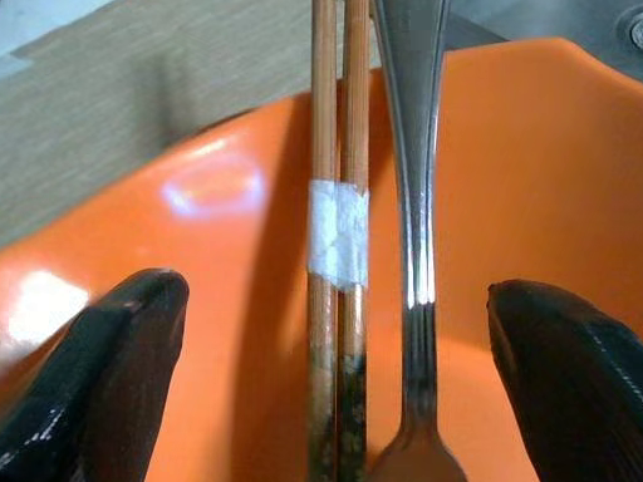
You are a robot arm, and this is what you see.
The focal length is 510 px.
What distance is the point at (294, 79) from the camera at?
23.5 cm.
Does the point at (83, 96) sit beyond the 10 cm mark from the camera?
Yes.
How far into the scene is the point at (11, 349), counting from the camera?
10.1 cm.
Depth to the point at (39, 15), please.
28.8 cm.
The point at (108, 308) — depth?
7.7 cm.
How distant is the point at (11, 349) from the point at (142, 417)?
4.5 cm.
